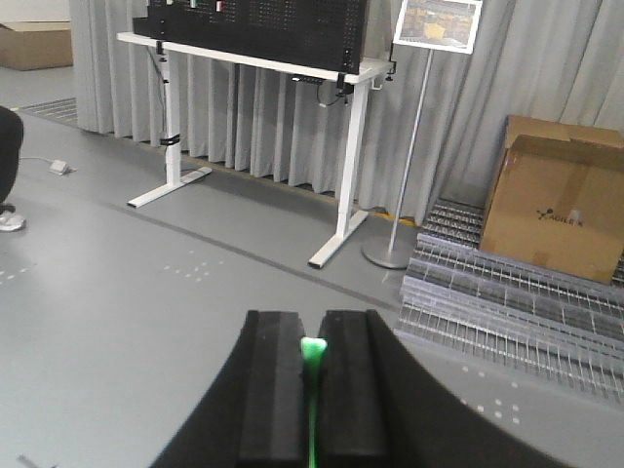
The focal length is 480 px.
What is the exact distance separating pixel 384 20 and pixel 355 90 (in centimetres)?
38.2

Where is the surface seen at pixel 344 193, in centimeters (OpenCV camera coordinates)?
(15.3, -11.7, 224.4)

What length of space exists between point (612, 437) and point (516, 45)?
163.7 centimetres

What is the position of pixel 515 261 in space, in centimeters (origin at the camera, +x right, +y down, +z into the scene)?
(80.8, 17.2, 192.6)

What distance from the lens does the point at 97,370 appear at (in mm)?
1466

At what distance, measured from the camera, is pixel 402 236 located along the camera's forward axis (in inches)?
95.94

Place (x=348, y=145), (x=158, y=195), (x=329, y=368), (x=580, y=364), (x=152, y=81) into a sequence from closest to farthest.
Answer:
(x=329, y=368), (x=580, y=364), (x=348, y=145), (x=158, y=195), (x=152, y=81)

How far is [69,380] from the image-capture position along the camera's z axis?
1.42 meters

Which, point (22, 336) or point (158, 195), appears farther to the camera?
point (158, 195)

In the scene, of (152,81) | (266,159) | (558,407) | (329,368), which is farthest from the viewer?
(152,81)

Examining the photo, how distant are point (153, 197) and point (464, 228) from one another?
1573 mm

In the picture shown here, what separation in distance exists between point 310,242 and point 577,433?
1293mm

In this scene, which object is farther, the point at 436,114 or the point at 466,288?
the point at 436,114

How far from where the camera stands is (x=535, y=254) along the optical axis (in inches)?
74.43

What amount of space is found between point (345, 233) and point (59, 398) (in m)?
1.39

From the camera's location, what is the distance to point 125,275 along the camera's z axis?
1919 millimetres

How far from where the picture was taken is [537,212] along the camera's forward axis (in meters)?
1.83

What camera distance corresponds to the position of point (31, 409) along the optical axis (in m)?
1.32

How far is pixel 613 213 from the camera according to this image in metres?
1.74

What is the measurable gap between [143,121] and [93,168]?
1.770 feet

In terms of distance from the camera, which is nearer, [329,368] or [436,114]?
[329,368]

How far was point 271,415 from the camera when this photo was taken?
8.0 cm

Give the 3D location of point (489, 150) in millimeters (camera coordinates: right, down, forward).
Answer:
(899, -344, 2446)
